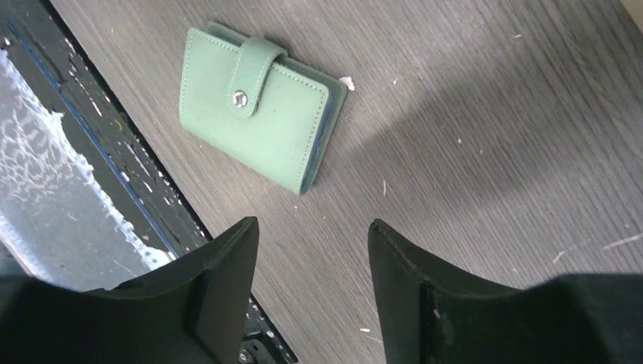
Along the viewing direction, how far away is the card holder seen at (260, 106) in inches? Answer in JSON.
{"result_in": 7.6}
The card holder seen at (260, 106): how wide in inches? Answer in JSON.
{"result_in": 4.2}
